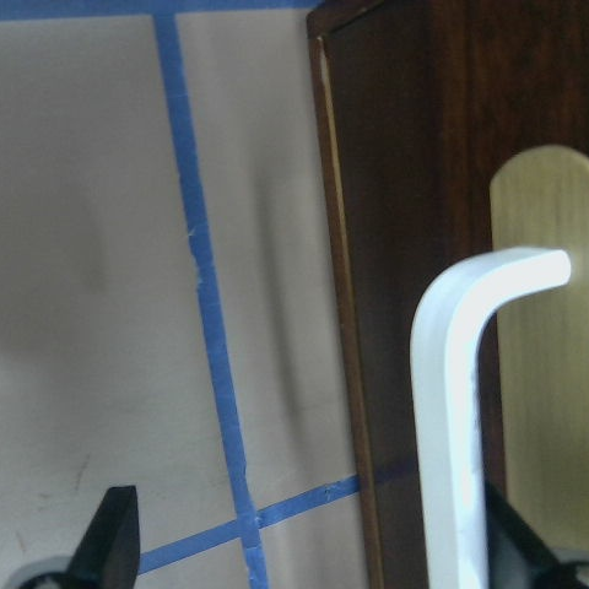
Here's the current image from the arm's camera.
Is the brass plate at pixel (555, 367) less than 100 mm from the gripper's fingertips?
Yep
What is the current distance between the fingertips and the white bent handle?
52 mm
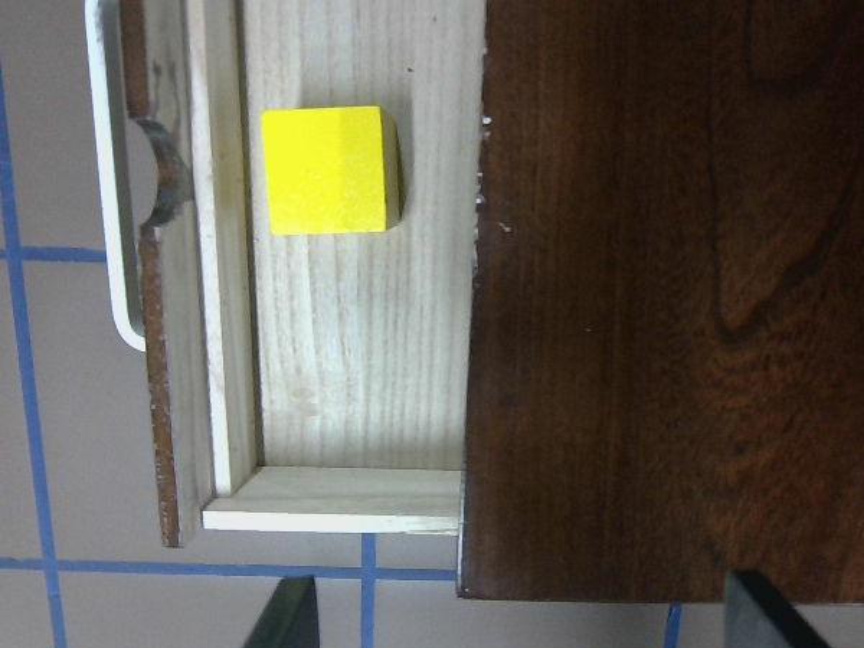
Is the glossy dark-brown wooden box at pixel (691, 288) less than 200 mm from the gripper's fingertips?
Yep
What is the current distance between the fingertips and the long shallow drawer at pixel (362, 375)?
201 mm
